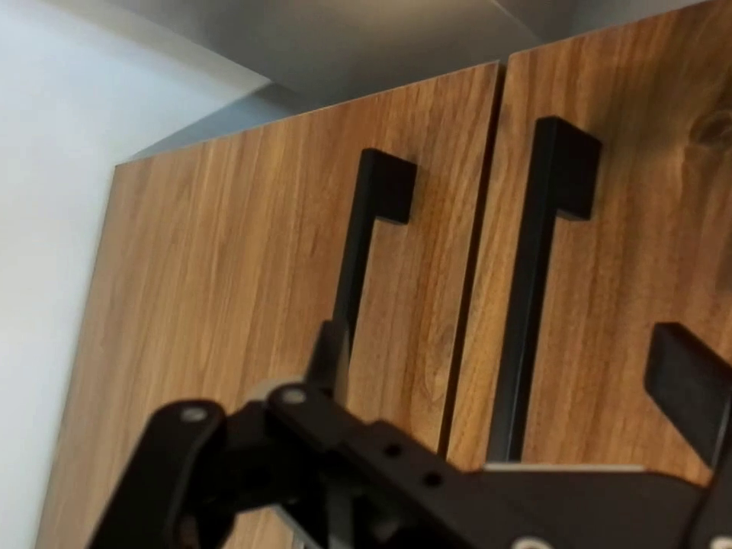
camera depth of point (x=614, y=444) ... 19.9 cm
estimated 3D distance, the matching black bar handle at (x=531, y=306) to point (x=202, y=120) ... 70.5 cm
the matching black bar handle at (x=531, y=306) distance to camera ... 20.1 cm
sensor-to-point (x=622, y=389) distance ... 20.1 cm
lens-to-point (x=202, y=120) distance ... 80.1 cm
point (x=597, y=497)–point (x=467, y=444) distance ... 16.6 cm
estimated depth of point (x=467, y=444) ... 24.8 cm
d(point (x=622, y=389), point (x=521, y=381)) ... 3.9 cm
